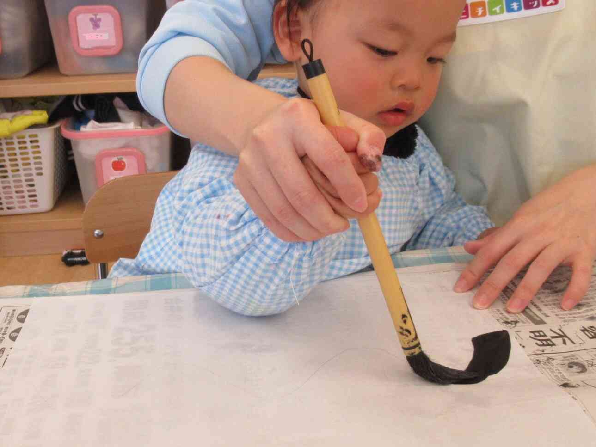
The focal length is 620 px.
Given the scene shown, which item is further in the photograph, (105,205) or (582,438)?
(105,205)

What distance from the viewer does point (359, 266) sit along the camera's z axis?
66 cm

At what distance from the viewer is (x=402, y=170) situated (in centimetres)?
76

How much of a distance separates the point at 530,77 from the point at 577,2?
0.10 metres

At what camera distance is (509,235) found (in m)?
0.64

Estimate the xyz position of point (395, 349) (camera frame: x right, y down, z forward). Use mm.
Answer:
(82, 105, 539)

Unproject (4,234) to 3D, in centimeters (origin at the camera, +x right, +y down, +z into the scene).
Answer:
(-87, 3, 184)

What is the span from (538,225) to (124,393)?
43 cm

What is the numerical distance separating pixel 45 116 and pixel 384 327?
56.2 inches

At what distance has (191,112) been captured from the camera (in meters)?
0.59

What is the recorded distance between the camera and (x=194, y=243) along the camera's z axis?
0.57 metres

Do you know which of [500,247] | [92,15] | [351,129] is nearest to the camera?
[351,129]

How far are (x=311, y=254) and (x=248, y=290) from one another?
0.06 m

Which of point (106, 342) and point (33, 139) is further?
point (33, 139)

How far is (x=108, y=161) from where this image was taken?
171 centimetres

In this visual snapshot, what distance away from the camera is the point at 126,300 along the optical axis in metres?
0.60

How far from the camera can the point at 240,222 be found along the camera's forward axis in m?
0.56

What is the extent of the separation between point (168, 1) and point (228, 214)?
126 cm

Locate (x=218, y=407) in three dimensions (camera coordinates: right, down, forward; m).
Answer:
(-0.06, 0.13, 0.46)

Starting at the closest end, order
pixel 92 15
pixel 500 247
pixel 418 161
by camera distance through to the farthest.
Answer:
pixel 500 247 → pixel 418 161 → pixel 92 15

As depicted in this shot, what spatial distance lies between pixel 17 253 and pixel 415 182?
1486 mm

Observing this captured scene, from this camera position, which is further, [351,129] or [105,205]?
[105,205]

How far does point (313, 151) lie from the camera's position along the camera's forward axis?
398 millimetres
